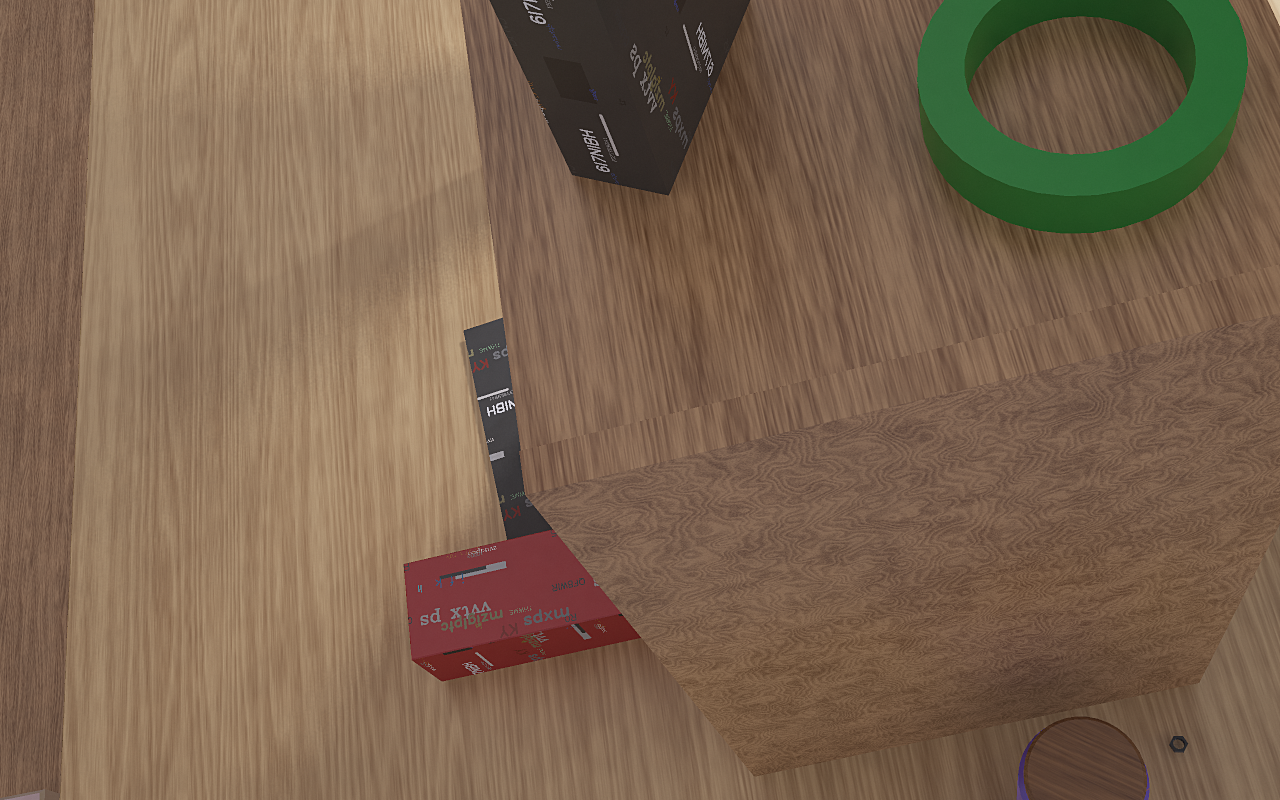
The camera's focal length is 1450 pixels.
pixel (1059, 747) vs pixel (878, 254) depth delta = 284 mm
distance camera to the box seen at (506, 607) = 991 mm
depth to pixel (711, 210) = 532 mm
